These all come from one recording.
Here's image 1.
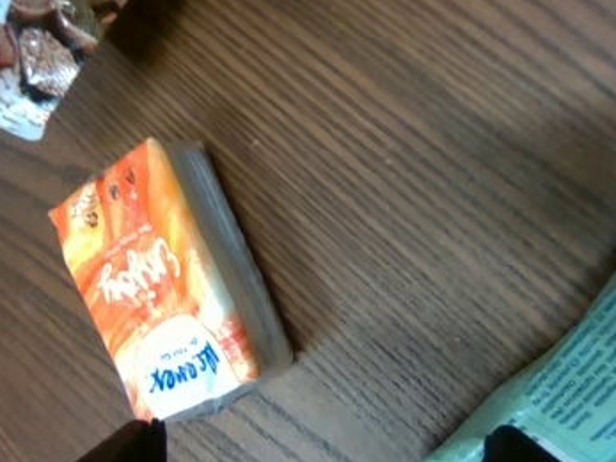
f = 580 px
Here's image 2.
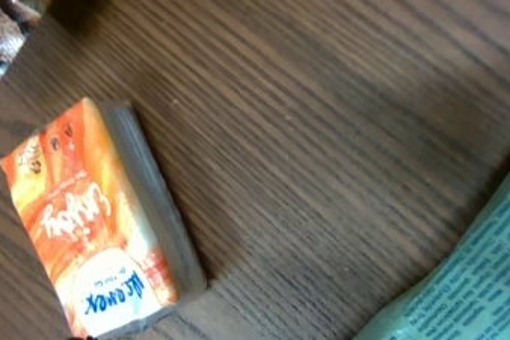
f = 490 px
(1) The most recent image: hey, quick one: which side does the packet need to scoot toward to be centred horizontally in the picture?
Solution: Right
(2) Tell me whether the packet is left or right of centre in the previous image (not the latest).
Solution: Left
